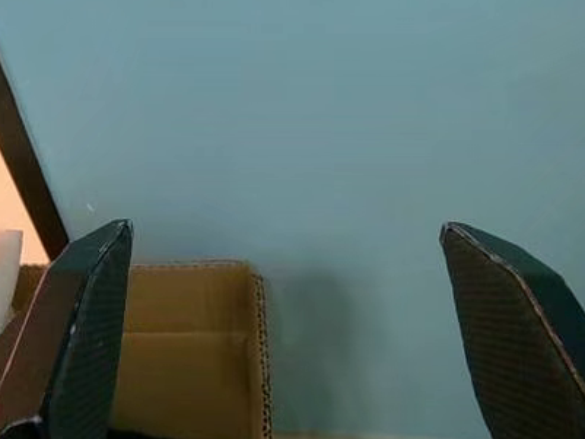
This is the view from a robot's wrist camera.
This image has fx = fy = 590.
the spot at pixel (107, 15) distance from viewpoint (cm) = 27.4
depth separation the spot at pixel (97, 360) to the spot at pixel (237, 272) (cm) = 32.0
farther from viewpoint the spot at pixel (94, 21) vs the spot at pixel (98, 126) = spot at pixel (98, 126)
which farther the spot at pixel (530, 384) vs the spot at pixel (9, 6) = spot at pixel (9, 6)
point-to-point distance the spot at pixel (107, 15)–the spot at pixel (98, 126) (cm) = 7.4
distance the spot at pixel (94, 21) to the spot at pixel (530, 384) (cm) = 26.1
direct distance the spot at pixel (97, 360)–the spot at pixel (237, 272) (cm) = 32.0
